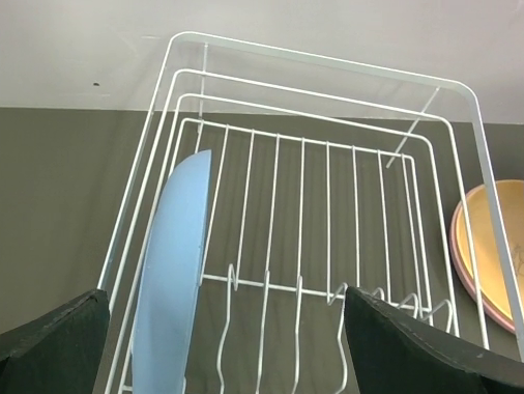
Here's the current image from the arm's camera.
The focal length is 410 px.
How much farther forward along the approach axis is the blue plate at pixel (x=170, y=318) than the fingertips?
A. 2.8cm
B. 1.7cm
B

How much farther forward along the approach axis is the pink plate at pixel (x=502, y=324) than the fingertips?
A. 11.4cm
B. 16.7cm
A

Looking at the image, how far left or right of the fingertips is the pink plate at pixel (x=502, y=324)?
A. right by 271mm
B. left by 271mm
A

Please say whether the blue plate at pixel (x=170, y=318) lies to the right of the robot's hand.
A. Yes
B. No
B

